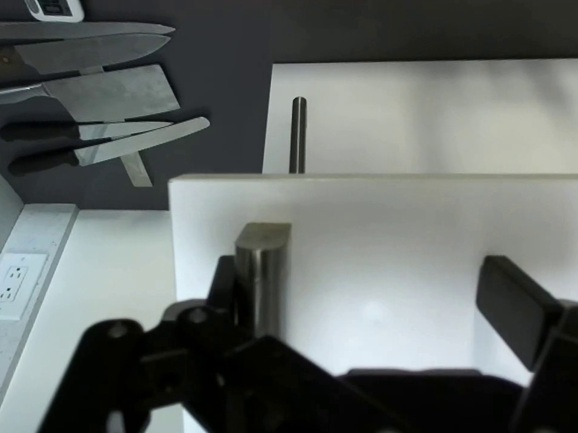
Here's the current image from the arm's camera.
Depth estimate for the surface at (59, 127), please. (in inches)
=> 25.7 in.
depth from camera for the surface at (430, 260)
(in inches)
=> 6.5 in.
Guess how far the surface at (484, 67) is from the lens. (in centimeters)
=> 54.6 cm.
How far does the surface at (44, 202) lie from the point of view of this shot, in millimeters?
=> 814 mm.
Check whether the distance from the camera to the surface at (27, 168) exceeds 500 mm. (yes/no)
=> Yes.
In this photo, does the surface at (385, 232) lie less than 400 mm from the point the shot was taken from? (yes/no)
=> Yes.
